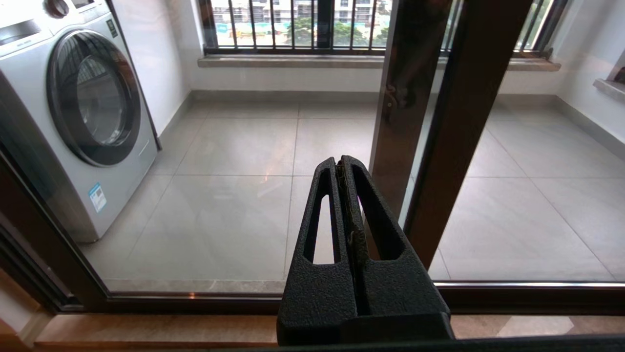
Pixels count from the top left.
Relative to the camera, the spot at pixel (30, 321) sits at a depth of 37 in.
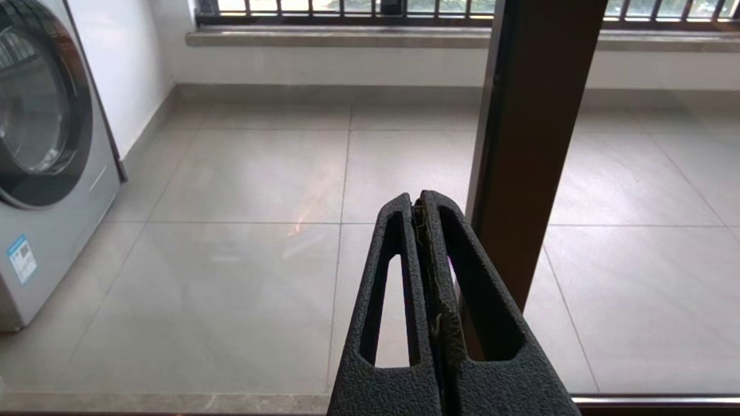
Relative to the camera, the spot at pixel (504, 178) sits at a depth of 22 in.
